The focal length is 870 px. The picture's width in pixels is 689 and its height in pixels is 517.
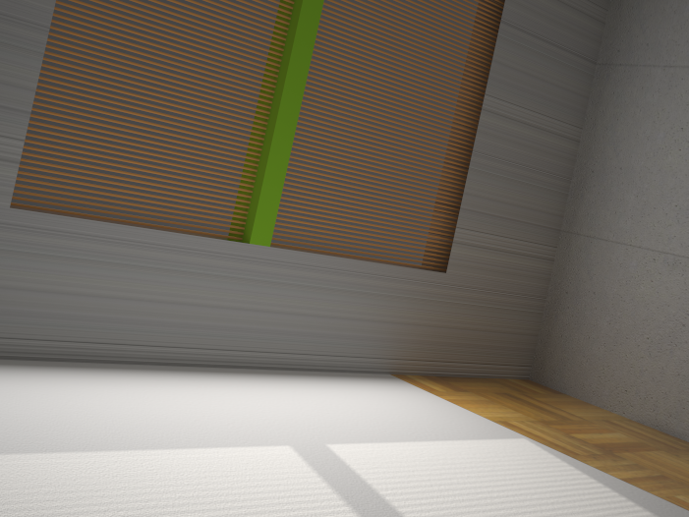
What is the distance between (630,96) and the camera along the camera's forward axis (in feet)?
19.4

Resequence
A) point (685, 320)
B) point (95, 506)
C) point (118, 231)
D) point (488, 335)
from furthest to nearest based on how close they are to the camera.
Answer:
point (488, 335) > point (685, 320) > point (118, 231) > point (95, 506)

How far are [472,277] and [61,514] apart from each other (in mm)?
3669

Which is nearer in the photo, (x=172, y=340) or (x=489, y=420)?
(x=172, y=340)

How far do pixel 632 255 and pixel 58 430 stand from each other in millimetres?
3993

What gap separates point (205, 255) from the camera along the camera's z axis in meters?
4.41

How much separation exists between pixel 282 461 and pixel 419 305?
226 cm

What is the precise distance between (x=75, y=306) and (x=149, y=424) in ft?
2.84

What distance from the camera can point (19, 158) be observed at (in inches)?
146

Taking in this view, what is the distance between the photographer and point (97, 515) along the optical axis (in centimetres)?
255

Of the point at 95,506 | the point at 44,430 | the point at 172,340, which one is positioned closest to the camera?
the point at 95,506

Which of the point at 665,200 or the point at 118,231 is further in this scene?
the point at 665,200

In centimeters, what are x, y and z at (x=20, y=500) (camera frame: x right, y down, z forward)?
(-92, 68, 252)

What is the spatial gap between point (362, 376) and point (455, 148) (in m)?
1.55

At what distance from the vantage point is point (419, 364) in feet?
18.3

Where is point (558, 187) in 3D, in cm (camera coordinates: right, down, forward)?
(151, -51, 614)

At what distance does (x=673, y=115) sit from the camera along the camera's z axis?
566 centimetres

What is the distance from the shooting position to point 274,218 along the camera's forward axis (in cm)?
464

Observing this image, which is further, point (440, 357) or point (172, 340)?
point (440, 357)

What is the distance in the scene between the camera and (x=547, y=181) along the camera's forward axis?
19.8 feet

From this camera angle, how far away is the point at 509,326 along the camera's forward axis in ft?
19.9

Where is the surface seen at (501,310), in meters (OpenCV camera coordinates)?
(1.07, 0.35, 5.99)

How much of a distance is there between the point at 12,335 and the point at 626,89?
4.27m
